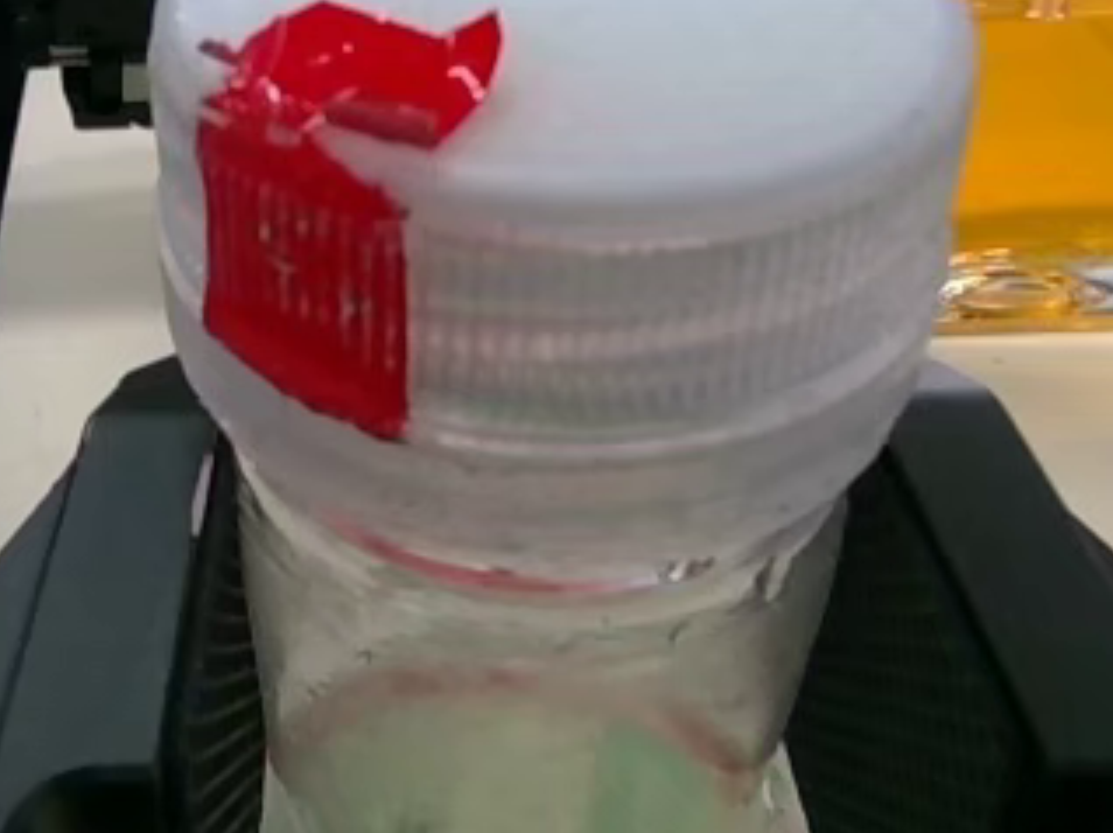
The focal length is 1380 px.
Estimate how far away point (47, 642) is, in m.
0.06
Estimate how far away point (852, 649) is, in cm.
7.3
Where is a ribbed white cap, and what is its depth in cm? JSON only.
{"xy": [677, 239], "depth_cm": 5.3}
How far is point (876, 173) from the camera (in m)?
0.06
